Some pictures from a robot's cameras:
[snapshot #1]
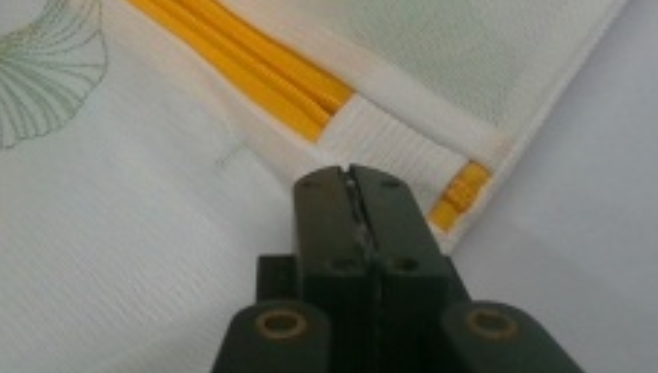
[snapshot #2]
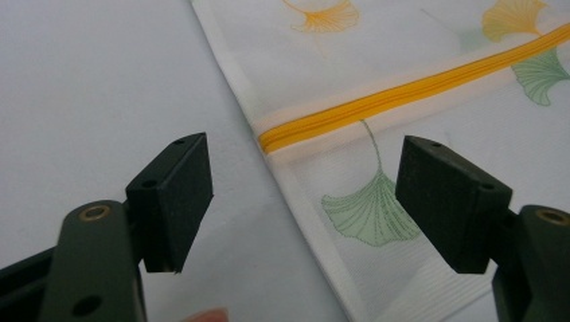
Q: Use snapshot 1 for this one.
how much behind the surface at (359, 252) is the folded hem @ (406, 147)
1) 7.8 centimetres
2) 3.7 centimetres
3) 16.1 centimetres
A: 2) 3.7 centimetres
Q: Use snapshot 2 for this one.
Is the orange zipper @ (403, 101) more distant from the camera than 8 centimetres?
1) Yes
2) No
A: 1) Yes
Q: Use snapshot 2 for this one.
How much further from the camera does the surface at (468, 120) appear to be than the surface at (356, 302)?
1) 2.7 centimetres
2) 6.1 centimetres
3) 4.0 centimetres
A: 3) 4.0 centimetres
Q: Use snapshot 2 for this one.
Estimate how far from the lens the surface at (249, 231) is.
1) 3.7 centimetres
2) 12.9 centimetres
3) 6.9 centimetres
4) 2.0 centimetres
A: 2) 12.9 centimetres
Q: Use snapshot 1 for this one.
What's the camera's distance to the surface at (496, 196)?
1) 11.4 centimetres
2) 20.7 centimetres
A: 1) 11.4 centimetres
